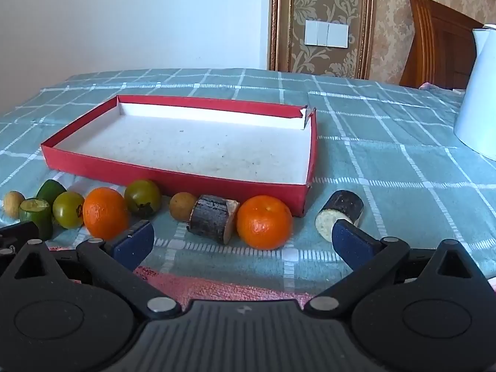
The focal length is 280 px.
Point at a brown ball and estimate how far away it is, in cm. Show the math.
Location: (181, 206)
Opposite edges: (176, 219), (186, 192)
Apparent size = √((186 − 176)² + (219 − 192)²) = 29 px
Actual size ≈ 2.5 cm
Depth = focal length × actual size ÷ apparent size = 280 × 2.5 ÷ 29 = 24.1 cm
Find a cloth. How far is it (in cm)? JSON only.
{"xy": [389, 146], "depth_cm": 36.7}
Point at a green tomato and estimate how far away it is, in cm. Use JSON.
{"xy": [68, 206], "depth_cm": 20.5}
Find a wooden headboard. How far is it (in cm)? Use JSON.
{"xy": [442, 56], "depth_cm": 93.0}
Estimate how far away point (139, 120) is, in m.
0.418
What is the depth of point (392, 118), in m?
0.466
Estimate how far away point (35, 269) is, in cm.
6.6
